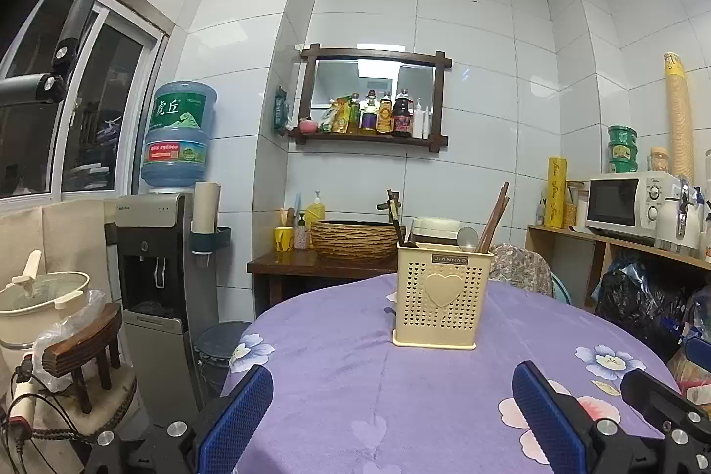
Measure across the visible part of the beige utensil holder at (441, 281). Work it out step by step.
Physical span ≈ 12.9 cm
Edges: (397, 293), (483, 298)
Span in pixels = √((483 - 397)² + (298 - 293)²) = 86 px
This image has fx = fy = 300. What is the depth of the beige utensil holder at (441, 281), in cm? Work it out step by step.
Distance = focal length · physical span / span in pixels = 300 · 12.9 / 86 = 45.0 cm
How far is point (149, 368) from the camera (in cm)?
81.6
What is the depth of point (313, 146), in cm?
133.8
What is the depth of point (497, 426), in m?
0.276
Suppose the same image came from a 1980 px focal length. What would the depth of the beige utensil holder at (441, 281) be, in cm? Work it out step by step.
Distance = focal length · physical span / span in pixels = 1980 · 12.9 / 86 = 297.0 cm
